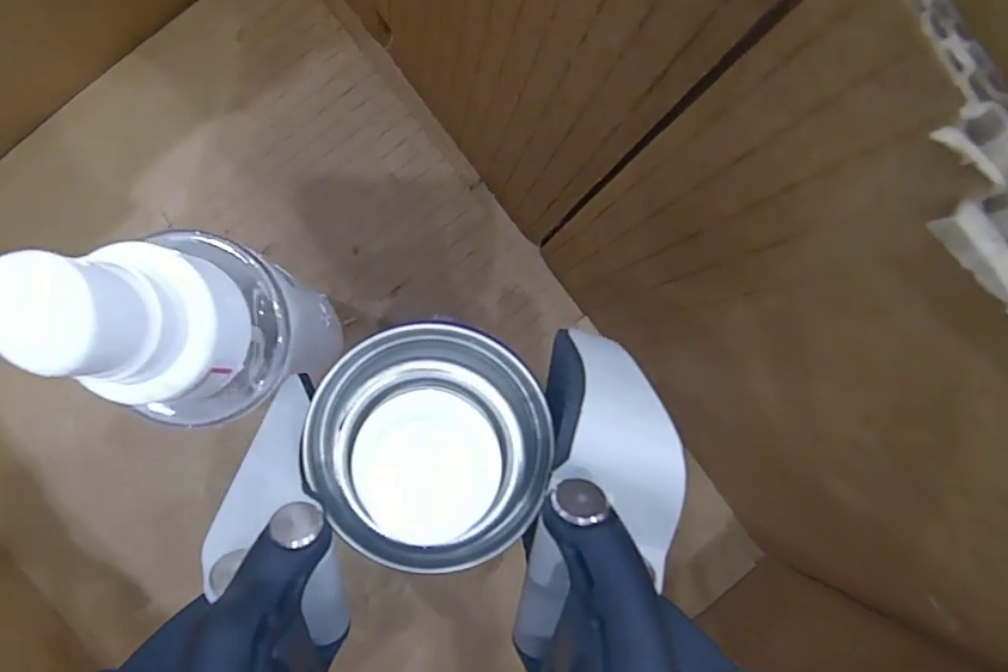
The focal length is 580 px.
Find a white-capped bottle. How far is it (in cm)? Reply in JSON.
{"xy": [187, 328], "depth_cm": 9.2}
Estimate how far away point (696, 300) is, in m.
0.128
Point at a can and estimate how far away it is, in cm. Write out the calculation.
Position in the image: (426, 438)
Edge pixels: (388, 566), (468, 326)
Size in pixels = √((468 − 388)² + (566 − 326)²) = 253 px
True size ≈ 4.0 cm
Depth = focal length × true size ÷ size in pixels = 580 × 4.0 ÷ 253 = 9.2 cm
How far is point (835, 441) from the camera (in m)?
0.118
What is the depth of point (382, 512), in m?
0.089
